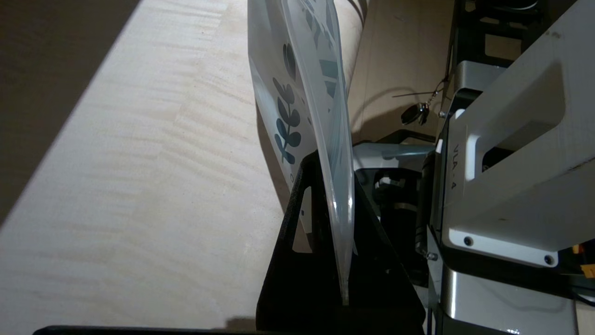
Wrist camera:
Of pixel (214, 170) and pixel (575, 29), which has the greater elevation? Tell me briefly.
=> Pixel (575, 29) is higher.
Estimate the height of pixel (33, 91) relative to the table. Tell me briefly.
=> It's 0 cm up.
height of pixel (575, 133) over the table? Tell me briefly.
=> Its height is 5 cm.
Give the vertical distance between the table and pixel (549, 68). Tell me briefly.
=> Its height is 3 cm.
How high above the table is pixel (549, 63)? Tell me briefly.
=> Its height is 3 cm.
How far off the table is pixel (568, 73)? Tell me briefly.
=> It's 5 cm up.
